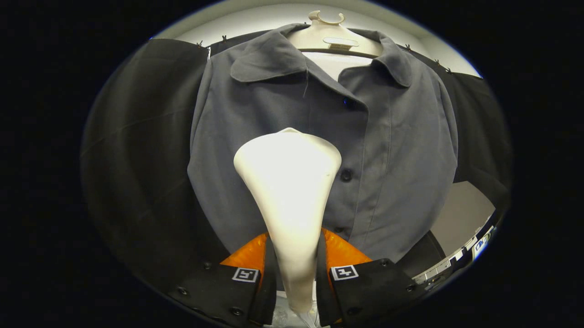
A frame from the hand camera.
**Question:** Locate a grey collared shirt with one point. Answer in JSON.
**Answer:** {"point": [393, 150]}

**Question:** Let me know whether pixel (372, 98) is farther from the camera than 9.6 centimetres. Answer in JSON.
**Answer:** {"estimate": true}

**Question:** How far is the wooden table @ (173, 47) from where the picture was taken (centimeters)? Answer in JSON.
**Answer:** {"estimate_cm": null}

